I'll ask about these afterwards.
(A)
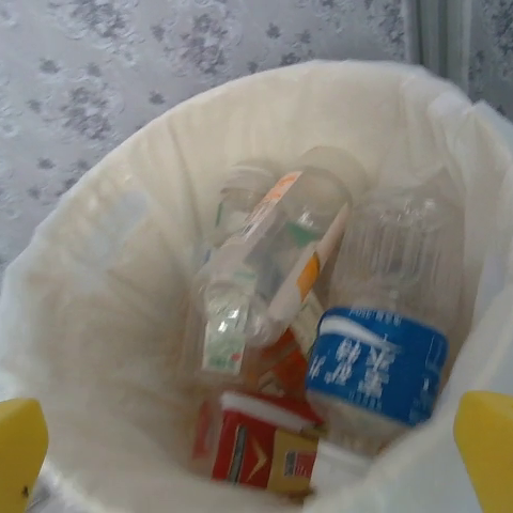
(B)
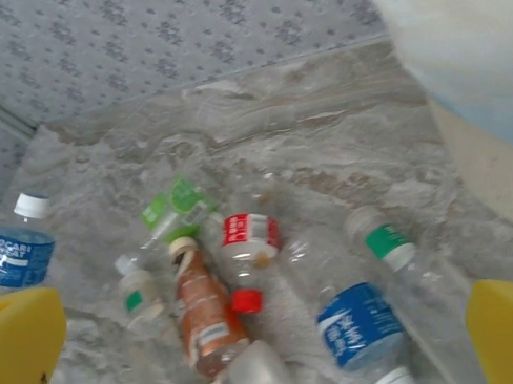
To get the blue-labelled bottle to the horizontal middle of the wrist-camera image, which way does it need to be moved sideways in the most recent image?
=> right
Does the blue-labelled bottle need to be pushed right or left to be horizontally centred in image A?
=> left
